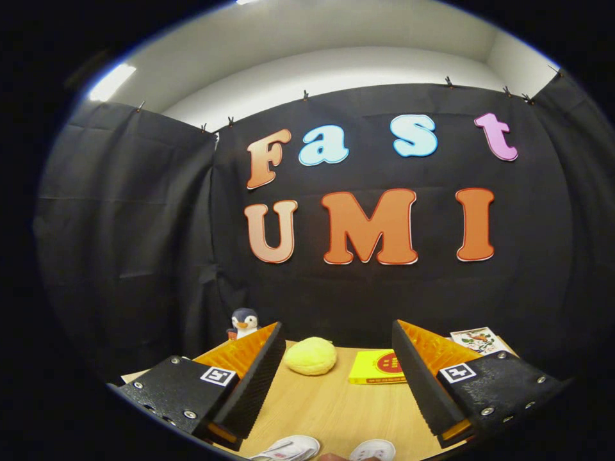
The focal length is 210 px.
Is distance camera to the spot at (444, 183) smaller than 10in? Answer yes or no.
No
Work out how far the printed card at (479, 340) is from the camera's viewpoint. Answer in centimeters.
38.2cm
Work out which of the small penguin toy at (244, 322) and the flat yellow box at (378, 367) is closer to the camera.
The flat yellow box
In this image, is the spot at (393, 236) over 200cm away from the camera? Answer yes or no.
No
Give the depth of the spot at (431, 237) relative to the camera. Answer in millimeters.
646mm
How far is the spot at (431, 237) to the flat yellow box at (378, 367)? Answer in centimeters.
52.4cm
